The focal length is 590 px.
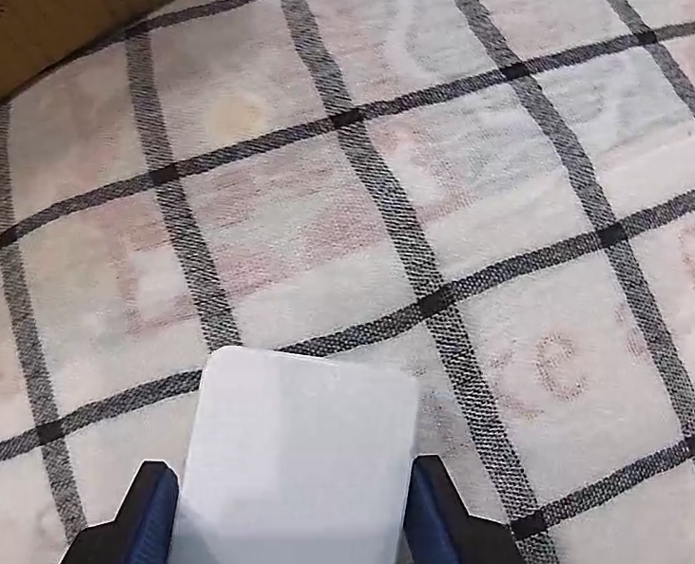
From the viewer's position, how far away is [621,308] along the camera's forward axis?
13.9 centimetres

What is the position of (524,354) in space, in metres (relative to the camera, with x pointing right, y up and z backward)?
(0.043, -0.017, -0.136)

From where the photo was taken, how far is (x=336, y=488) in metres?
0.102

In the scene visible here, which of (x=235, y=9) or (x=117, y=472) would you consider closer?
(x=117, y=472)

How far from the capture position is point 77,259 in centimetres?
14.8

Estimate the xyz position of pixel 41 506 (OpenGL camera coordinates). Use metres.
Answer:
(-0.078, -0.058, -0.128)

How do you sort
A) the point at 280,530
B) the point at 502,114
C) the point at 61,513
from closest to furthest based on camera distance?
1. the point at 280,530
2. the point at 61,513
3. the point at 502,114

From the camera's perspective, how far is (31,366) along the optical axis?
13.9 cm

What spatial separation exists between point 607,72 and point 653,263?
62 mm

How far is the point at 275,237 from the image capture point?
14.7cm

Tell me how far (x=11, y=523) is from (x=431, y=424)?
0.367 feet

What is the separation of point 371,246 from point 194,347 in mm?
50

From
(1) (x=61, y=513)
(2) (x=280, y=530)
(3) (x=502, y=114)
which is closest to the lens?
(2) (x=280, y=530)

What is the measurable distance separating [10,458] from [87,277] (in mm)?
54

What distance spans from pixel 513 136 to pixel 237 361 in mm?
96

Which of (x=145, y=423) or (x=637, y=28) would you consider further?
(x=637, y=28)

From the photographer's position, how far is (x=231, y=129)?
158 mm

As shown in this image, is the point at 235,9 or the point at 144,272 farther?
the point at 235,9

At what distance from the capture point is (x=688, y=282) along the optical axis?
14.0 cm

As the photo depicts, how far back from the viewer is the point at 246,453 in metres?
0.104

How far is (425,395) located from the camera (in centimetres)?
13.4

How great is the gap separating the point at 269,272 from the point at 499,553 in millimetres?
88

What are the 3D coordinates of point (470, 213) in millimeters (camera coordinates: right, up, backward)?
(31, 18, -147)
